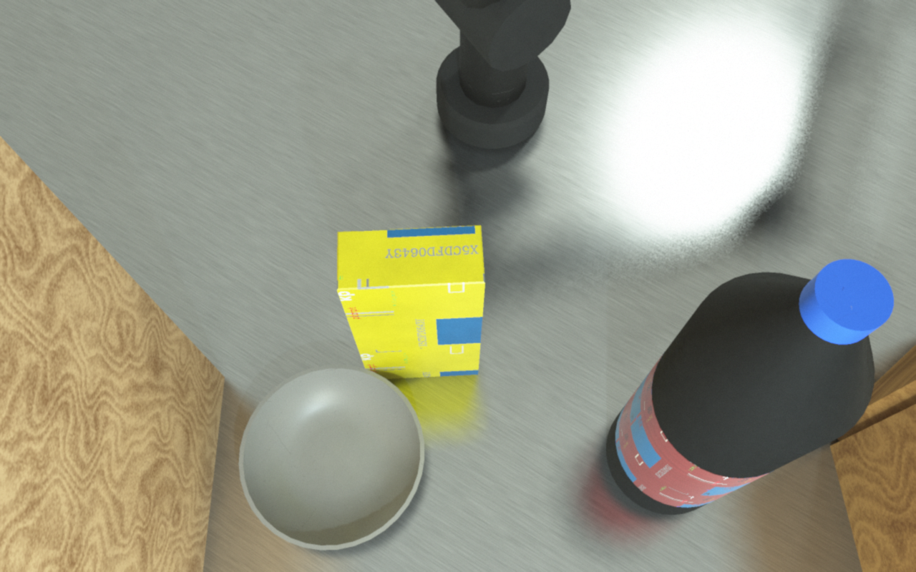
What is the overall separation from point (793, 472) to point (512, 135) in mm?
342

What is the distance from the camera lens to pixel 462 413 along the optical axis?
614 mm

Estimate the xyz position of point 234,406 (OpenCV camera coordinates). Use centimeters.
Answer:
(-16.9, 9.1, 61.6)

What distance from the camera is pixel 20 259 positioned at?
33.3 cm

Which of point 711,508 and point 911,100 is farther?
point 911,100

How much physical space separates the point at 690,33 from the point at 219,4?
1.440 ft

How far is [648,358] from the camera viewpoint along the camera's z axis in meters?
0.630

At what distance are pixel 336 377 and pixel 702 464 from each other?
0.276m

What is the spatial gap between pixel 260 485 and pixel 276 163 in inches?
10.81

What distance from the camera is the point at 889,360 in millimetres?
629

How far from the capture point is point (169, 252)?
2.183 feet

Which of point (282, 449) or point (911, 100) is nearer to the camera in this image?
point (282, 449)

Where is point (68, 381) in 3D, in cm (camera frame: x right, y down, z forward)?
(-17.8, 4.4, 37.4)

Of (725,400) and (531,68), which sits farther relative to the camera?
(531,68)

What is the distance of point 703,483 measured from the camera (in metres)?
0.469

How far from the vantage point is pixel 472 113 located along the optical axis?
676mm

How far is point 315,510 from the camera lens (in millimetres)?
580
